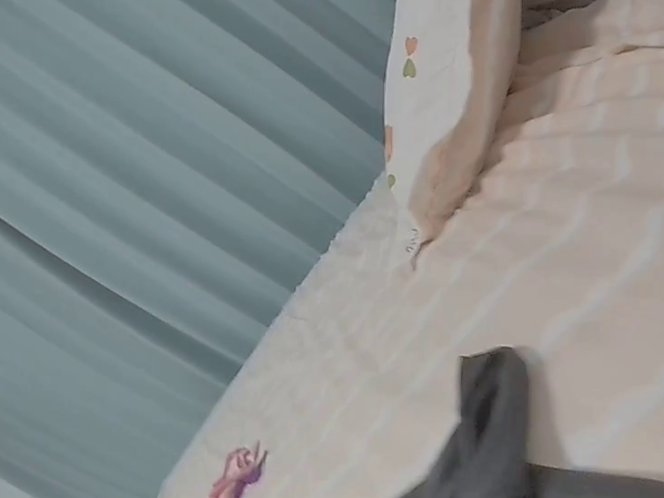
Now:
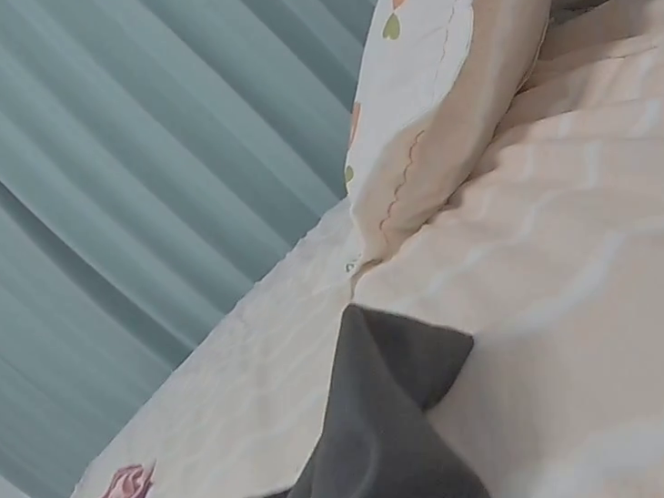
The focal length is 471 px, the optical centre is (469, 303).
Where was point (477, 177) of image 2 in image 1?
[489, 167]
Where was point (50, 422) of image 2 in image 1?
[113, 456]
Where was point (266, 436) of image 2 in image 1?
[376, 373]
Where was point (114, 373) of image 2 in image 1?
[169, 398]
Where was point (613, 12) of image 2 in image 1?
[569, 23]
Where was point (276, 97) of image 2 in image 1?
[282, 120]
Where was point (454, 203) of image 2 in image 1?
[476, 190]
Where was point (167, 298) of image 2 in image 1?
[210, 318]
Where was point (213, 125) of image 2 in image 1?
[229, 154]
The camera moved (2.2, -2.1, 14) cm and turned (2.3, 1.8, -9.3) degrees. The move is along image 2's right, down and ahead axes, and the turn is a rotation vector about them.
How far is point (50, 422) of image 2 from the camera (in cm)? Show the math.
Match in image 1: (113, 456)
Lens distortion: too large to triangulate
Depth: about 170.7 cm
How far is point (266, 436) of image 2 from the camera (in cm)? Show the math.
Match in image 1: (376, 373)
Lens distortion: too large to triangulate
Depth: about 28.9 cm
